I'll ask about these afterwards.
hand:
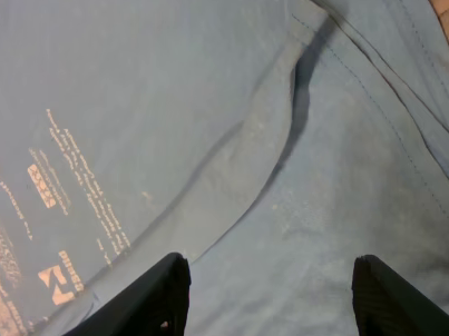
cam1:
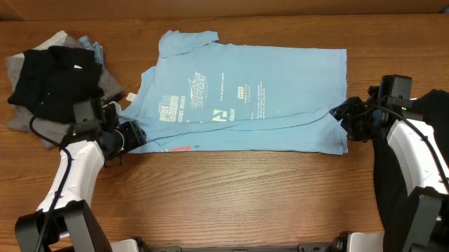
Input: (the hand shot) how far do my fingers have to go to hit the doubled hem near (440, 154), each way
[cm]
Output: I'd say 7.2 centimetres right, 0.3 centimetres up and 6.5 centimetres forward.
